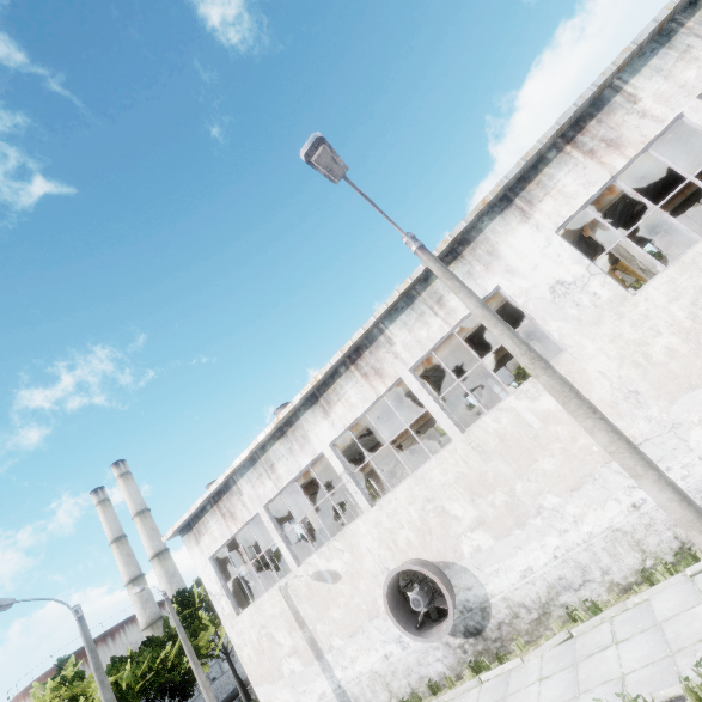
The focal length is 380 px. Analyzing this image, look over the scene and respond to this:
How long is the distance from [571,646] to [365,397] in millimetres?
8437

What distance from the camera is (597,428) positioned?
240 inches

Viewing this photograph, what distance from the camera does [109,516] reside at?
5523cm

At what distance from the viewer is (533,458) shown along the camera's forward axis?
1059 centimetres

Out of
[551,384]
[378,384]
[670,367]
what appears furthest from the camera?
[378,384]

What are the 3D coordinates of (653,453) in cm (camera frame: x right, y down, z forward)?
(745, 255, 934)

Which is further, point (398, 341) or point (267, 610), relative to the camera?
point (267, 610)

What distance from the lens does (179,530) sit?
17.3m

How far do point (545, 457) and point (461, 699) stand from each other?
7.06 meters

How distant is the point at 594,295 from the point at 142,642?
121 ft

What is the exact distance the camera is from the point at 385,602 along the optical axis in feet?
38.3

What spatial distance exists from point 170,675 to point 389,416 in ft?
72.4

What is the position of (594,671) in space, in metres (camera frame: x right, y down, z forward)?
(5.11, 6.71, 7.79)

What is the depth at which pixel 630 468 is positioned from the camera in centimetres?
586

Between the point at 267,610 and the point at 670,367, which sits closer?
the point at 670,367

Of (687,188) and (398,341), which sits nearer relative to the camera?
(398,341)

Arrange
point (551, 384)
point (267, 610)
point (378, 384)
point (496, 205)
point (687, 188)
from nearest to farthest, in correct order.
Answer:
point (551, 384), point (496, 205), point (378, 384), point (267, 610), point (687, 188)

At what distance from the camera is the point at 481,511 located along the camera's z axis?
439 inches

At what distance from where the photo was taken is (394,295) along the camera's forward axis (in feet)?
40.9

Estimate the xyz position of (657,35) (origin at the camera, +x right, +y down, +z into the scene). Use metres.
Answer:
(7.71, -7.92, 9.90)

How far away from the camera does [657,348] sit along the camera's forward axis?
945 centimetres

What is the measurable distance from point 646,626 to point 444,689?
6553 mm

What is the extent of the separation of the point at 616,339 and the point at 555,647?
7971 mm
